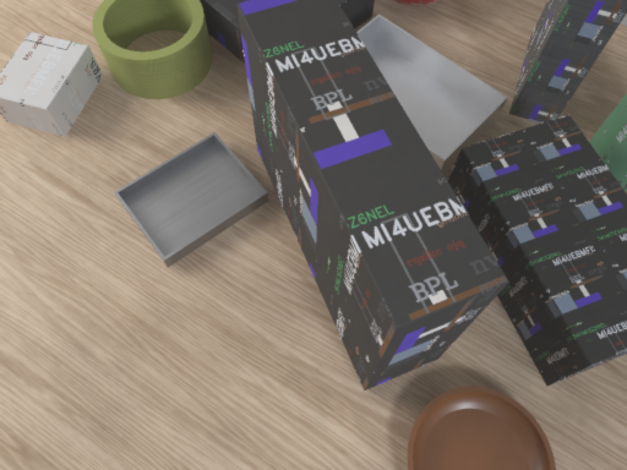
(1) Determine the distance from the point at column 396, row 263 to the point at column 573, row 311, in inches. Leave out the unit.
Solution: 5.9
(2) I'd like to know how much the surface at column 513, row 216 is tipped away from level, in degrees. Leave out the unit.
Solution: 0
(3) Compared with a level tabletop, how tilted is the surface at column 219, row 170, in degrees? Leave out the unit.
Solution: 0
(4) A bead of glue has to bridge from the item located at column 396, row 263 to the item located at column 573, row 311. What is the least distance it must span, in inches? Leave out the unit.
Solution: 2.5
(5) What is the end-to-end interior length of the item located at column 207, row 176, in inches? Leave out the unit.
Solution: 3.6
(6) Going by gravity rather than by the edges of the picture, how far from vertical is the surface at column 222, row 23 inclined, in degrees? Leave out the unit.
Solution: 1
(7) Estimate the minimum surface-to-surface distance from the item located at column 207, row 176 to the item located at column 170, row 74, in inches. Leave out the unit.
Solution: 2.5
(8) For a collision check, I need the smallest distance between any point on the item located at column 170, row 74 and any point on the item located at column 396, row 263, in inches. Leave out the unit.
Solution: 3.6
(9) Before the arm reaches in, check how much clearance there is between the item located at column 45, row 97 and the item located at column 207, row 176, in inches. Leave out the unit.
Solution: 3.3
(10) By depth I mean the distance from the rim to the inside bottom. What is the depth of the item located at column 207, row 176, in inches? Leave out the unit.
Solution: 0.4
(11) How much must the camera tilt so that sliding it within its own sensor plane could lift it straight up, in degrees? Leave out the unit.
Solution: 64
